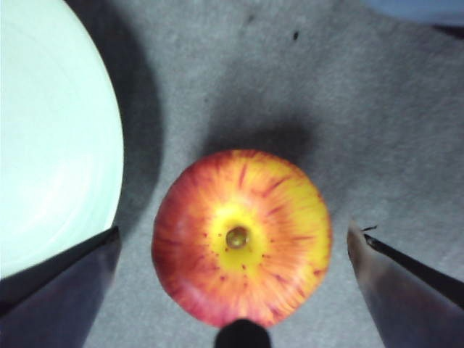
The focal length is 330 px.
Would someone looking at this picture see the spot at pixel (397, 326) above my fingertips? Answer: No.
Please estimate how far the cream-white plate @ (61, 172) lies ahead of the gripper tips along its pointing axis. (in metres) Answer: Approx. 0.052 m.
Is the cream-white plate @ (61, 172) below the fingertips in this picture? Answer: No.
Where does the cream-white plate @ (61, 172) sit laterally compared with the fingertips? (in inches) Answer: Left 3.8 in.
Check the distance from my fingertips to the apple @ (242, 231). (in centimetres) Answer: Approx. 1.7 cm.
